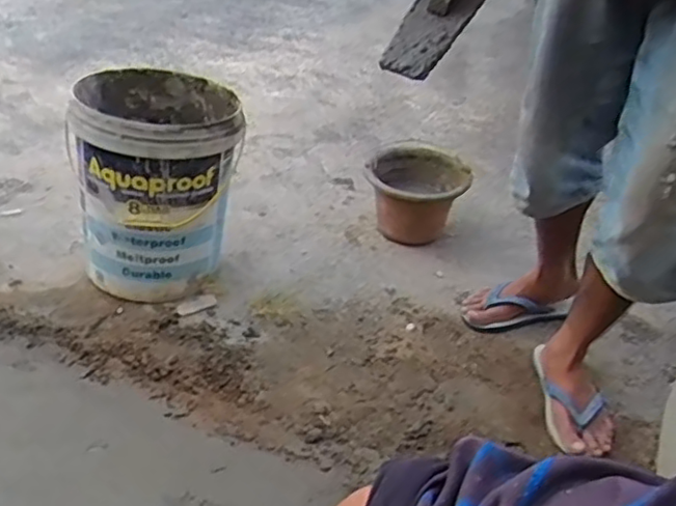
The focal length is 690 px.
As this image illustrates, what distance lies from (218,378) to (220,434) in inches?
4.60

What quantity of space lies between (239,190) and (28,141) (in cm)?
63.7

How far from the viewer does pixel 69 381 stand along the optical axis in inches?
46.60

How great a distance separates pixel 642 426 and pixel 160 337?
0.883 meters

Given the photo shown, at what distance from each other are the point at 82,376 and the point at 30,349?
11.8 cm

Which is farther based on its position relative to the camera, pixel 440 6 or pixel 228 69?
pixel 228 69

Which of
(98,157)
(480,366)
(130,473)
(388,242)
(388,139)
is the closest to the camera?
(130,473)

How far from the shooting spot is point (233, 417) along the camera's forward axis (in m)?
1.146

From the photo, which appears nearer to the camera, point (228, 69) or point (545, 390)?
point (545, 390)

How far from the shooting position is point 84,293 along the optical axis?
1.350 metres

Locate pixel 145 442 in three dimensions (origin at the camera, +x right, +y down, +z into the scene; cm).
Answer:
(-30.3, 29.9, 109.0)

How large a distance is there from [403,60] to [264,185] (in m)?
0.898

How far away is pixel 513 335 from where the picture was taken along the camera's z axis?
1414 mm

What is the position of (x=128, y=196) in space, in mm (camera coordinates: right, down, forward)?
(-371, -100, 1224)

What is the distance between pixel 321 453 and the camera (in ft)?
3.637

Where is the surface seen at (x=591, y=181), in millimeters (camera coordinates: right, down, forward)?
(434, -122, 1184)

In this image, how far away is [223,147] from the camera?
121.1 cm

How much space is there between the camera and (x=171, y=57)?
106.53 inches

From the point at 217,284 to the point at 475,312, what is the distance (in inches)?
20.95

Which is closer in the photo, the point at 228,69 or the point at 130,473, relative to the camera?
the point at 130,473

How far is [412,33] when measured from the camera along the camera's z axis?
1046 mm

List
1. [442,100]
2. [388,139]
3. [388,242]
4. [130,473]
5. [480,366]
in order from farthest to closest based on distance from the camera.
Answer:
[442,100] > [388,139] > [388,242] > [480,366] > [130,473]

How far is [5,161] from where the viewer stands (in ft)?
5.981
